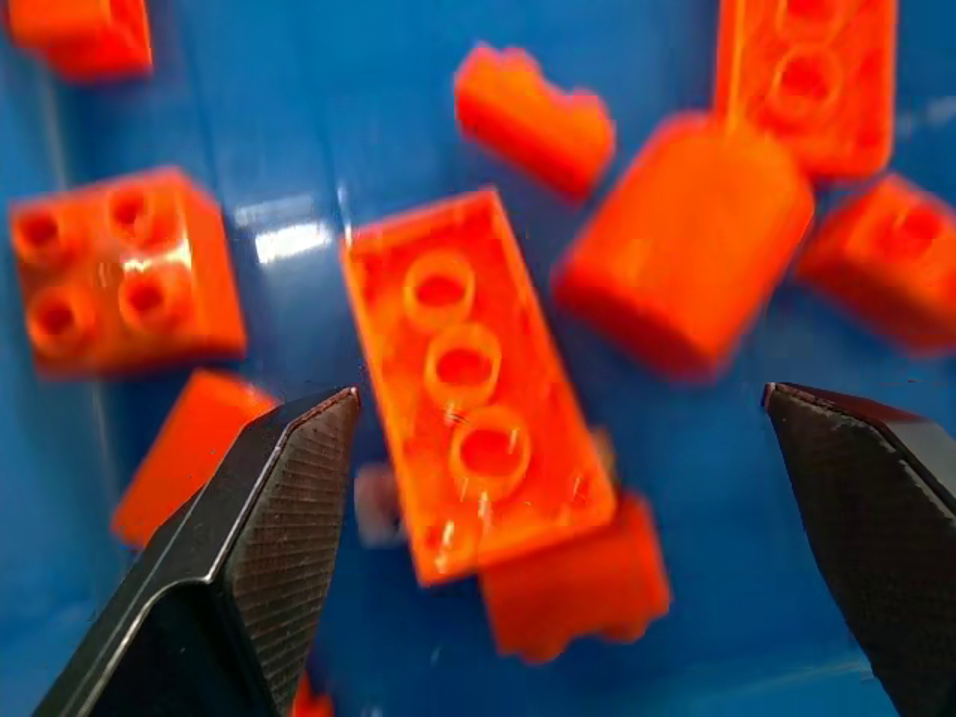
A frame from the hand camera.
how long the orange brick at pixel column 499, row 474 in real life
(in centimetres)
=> 6.0 cm
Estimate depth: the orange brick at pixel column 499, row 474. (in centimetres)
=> 9.4 cm
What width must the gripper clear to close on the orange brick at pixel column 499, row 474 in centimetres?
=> 3.0 cm
